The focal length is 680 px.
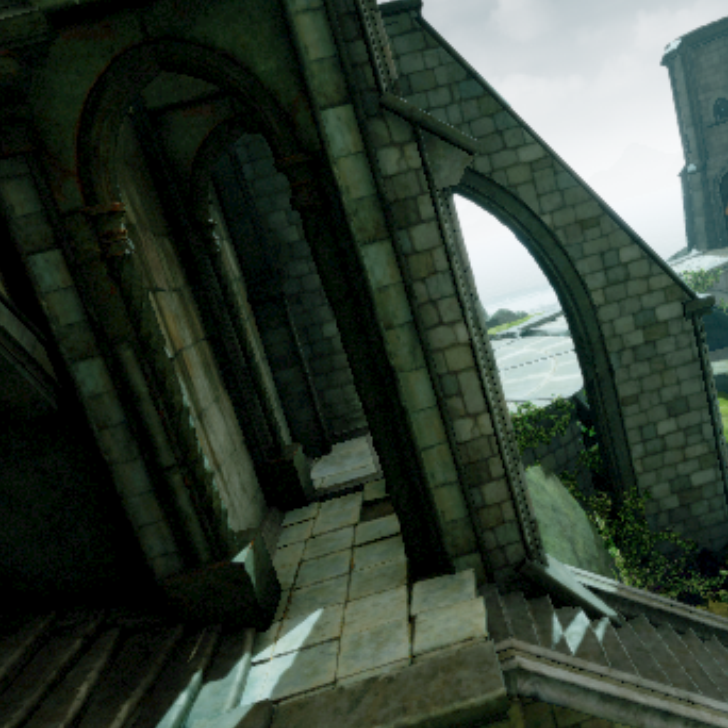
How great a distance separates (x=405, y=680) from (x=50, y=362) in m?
5.40

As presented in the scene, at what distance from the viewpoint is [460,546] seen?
27.1 ft

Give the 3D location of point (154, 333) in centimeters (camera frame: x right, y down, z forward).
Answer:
(-229, -33, 822)

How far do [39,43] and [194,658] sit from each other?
21.5ft

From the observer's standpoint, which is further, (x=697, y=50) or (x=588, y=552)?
(x=697, y=50)

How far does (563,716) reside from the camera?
625 centimetres

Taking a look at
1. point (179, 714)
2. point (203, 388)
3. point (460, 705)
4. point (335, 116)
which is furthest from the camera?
point (203, 388)

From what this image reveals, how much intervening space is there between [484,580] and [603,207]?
6746mm

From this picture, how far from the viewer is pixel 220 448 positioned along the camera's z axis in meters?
10.9

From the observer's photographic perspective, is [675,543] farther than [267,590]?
Yes

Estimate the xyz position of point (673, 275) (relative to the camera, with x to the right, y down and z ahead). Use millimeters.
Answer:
(5528, -1573, 11451)

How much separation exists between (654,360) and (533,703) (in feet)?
24.3

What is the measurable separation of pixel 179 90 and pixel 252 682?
8.77 meters

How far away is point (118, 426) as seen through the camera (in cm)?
820

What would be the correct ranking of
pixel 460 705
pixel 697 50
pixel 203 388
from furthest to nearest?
pixel 697 50, pixel 203 388, pixel 460 705

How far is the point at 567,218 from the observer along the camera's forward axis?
11.4 m

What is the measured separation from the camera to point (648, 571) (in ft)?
38.6

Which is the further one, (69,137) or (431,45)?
(431,45)

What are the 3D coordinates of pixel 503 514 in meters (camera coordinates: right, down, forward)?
(1.76, 1.87, 8.23)

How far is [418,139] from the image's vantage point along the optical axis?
755 cm

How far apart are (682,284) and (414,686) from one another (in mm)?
8581

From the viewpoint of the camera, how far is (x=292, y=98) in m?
7.58

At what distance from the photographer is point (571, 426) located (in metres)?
13.8
